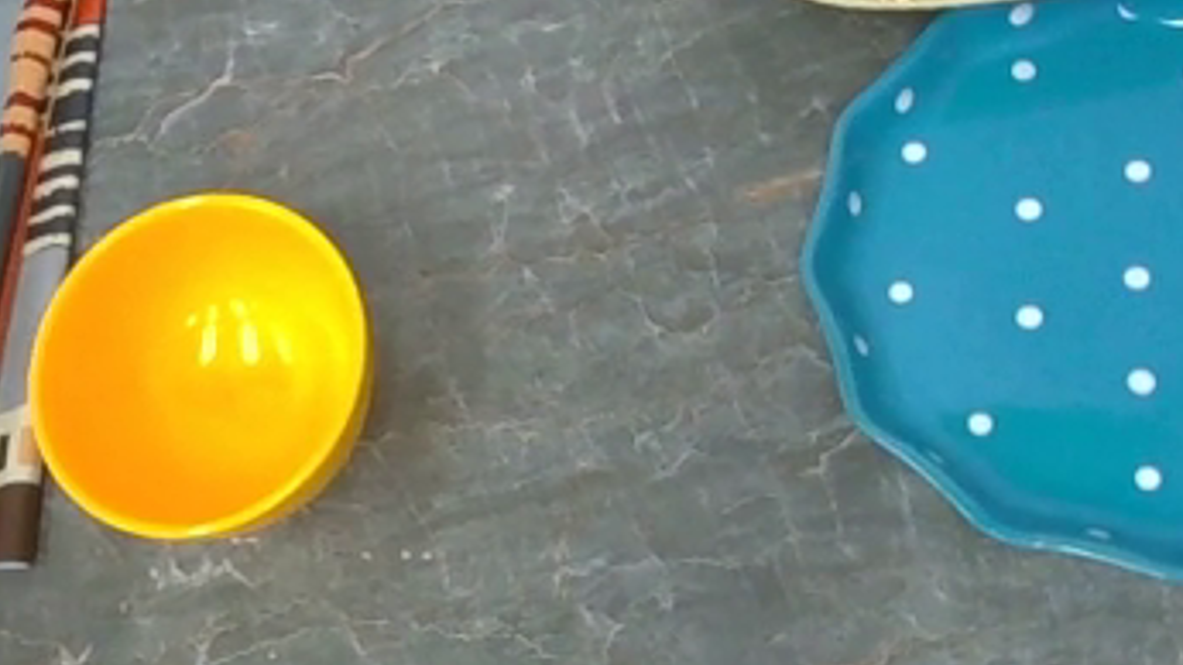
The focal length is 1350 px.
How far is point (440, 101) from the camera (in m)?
0.48
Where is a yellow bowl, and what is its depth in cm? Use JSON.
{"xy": [200, 378], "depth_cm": 44.8}
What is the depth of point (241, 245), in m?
0.43
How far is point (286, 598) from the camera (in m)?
0.45
